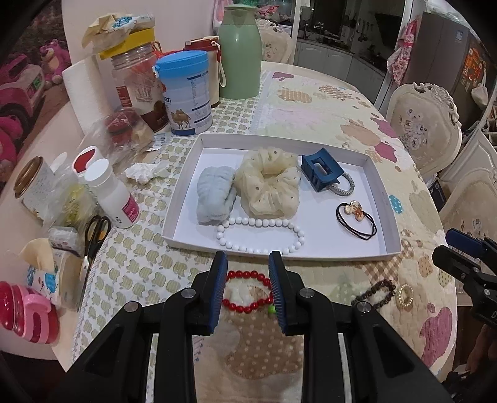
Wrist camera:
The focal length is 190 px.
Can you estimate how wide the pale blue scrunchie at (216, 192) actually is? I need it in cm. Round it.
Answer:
5 centimetres.
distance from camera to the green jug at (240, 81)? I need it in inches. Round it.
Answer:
17 inches.
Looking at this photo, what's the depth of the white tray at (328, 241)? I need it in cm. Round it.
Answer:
25 centimetres.
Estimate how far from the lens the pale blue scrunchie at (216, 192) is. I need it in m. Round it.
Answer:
0.24 metres.
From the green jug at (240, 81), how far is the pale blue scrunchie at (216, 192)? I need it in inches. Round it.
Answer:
14 inches.
